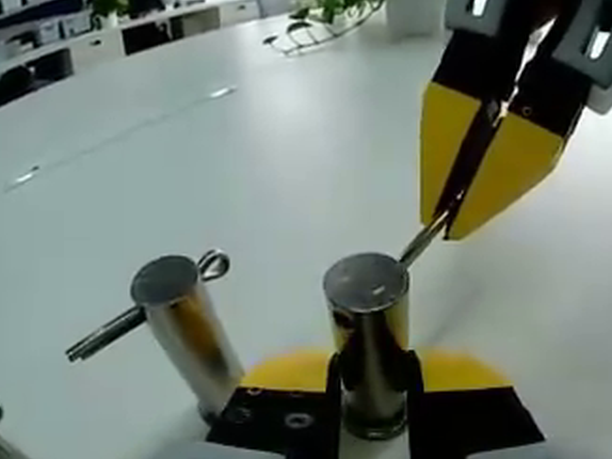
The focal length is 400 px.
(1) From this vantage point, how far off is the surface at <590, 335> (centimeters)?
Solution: ~13.0 cm.
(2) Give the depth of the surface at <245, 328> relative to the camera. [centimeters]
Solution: ~16.6 cm.
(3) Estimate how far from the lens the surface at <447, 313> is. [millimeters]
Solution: ~157 mm.
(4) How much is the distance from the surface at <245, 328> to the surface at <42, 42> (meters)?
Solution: ~5.313 m.
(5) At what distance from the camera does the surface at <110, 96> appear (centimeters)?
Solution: ~53.8 cm.
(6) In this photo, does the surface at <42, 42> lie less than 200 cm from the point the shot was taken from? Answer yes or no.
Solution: No.
